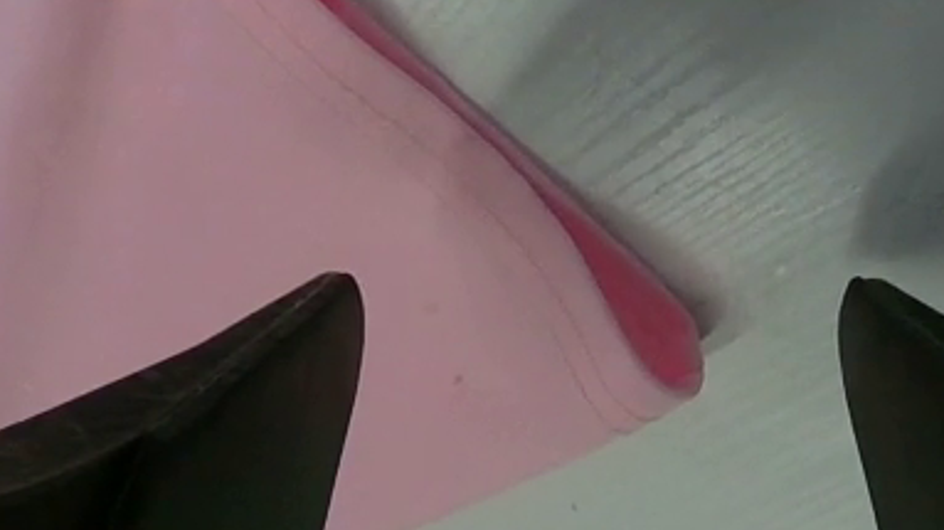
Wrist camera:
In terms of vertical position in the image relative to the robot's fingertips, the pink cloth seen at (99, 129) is further up.
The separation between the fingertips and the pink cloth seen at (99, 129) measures 4.1 inches.
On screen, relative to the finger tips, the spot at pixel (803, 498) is lower.
